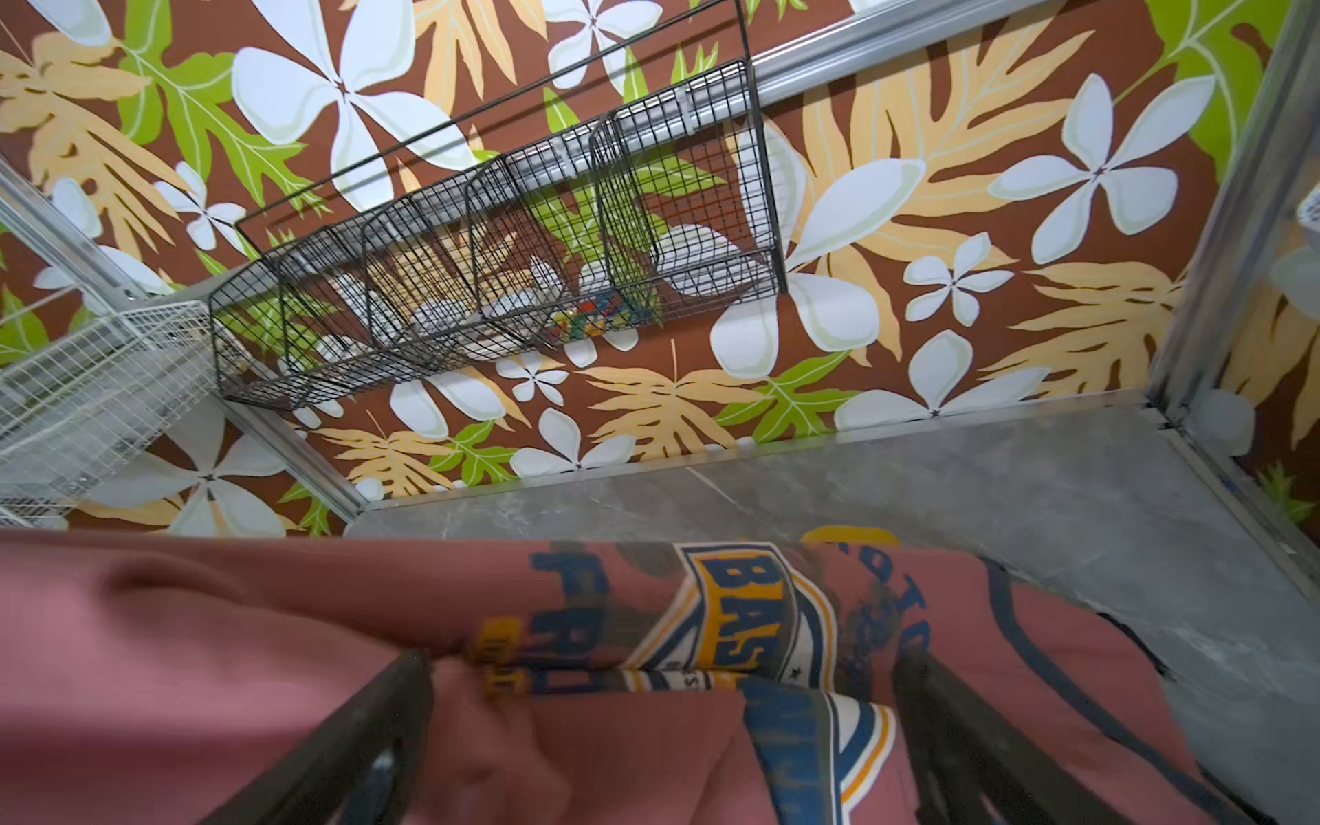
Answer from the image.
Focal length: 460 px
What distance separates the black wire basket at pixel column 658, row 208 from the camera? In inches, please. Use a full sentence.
Looking through the camera, the black wire basket at pixel column 658, row 208 is about 18.2 inches away.
